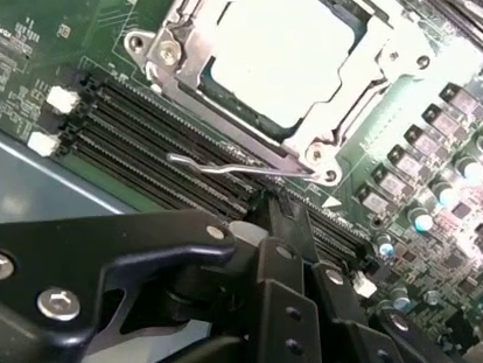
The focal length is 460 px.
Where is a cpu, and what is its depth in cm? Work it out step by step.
Pixel: (277, 49)
Endpoints: (228, 12), (332, 90)
Span in pixels = √((332 - 228)² + (90 - 12)²) = 130 px
True span ≈ 4.8 cm
Depth = focal length × true span / span in pixels = 460 × 4.8 / 130 = 17.0 cm
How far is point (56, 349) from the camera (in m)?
0.07
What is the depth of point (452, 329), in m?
0.23
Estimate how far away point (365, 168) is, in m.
0.20
